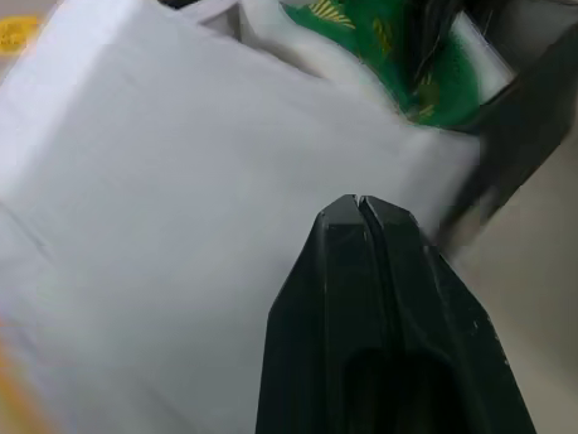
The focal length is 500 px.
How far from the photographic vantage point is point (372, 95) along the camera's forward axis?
0.180 metres

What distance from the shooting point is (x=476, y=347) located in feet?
0.205

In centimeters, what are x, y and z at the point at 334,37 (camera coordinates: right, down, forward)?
(1.9, -7.5, 20.2)

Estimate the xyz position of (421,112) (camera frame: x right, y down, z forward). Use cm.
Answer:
(5.2, -4.1, 19.0)

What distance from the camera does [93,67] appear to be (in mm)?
195

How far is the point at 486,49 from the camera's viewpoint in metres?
0.197

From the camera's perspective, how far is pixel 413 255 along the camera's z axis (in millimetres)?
71

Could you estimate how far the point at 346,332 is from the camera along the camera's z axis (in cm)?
6.1

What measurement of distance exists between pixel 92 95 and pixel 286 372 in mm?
164

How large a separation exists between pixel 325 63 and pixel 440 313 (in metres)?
0.142

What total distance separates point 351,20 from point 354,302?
0.175m

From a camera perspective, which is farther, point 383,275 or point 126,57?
point 126,57

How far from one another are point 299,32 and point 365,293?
0.524 feet

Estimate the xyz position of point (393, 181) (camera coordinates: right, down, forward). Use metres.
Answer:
(0.030, -0.010, 0.141)

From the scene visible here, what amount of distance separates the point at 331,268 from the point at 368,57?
15.3cm

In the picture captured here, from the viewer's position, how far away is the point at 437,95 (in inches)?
7.59

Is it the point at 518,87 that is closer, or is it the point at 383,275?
the point at 383,275

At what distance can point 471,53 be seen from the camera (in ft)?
0.640

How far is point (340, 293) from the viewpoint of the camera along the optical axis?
0.065 m
